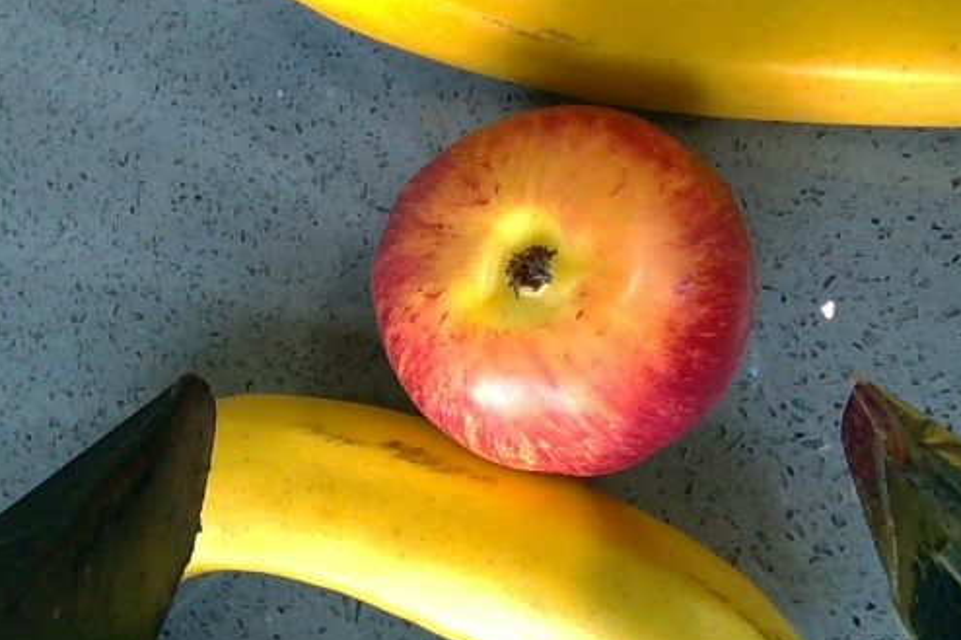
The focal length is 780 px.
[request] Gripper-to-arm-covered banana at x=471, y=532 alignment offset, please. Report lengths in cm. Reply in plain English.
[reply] It needs 0.5 centimeters to the left and 5.1 centimeters down.
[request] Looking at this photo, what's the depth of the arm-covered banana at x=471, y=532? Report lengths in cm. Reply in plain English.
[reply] The arm-covered banana at x=471, y=532 sits about 14.6 centimeters away.
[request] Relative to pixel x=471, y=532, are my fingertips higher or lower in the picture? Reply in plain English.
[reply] In the picture, the fingertips appear higher than pixel x=471, y=532.
